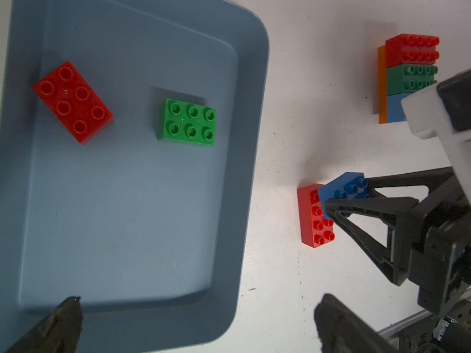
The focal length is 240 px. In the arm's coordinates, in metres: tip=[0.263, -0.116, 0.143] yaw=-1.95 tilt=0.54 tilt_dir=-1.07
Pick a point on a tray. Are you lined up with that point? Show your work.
Tray: pixel (122, 221)
Spot straight below the gripper: (148, 222)
Offset right in the image: about -0.023 m
Offset up in the image: about 0.003 m
Image right, in the arm's axes = (cos(yaw), sin(yaw)) = (cos(-1.95), sin(-1.95)) = (-0.370, -0.929)
Image up, in the arm's axes = (-sin(yaw), cos(yaw)) = (0.929, -0.370)
Move = offset right * image right + offset up * image up = -0.023 * (-0.370, -0.929) + 0.003 * (0.929, -0.370) = (0.011, 0.020) m
New position = tip + move = (0.263, -0.116) + (0.011, 0.020) = (0.274, -0.096) m
Distance to move = sqrt(0.011^2 + 0.020^2) = 0.023 m
Lined up (within 0.02 m)? 0.023 >= 0.02, so no
